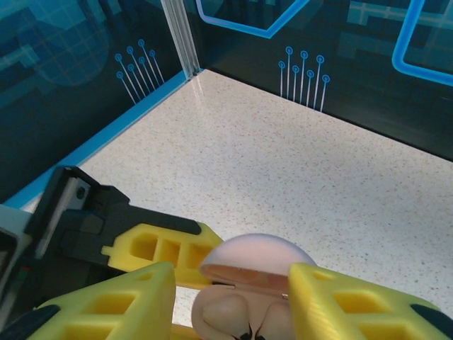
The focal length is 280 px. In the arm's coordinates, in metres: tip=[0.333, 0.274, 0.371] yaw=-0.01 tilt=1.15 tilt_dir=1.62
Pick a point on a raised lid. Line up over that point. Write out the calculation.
Raised lid: at (258, 256)
Going straight down, the gripper lands at: (234, 283)
Offset right in the image ≈ 0.009 m
Offset up in the image ≈ 0.004 m
Image right, in the arm's axes = (cos(yaw), sin(yaw)) = (cos(-0.01), sin(-0.01)) = (1.000, -0.010)
Image up, in the arm's axes = (-sin(yaw), cos(yaw)) = (0.010, 1.000)
Move = offset right × image right + offset up × image up = 0.009 × (1.000, -0.010) + 0.004 × (0.010, 1.000) = (0.009, 0.004) m
Goal = tip + move = (0.333, 0.274) + (0.009, 0.004) = (0.342, 0.278) m
Length of the move = √(0.009² + 0.004²) = 0.010 m
Lined up before moving (within 0.02 m)? 0.010 < 0.02, so yes
